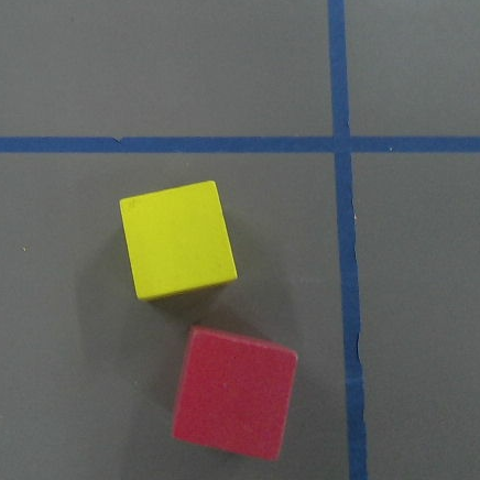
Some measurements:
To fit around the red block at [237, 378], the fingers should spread 2.0 in.
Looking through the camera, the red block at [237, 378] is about 9.5 in away.
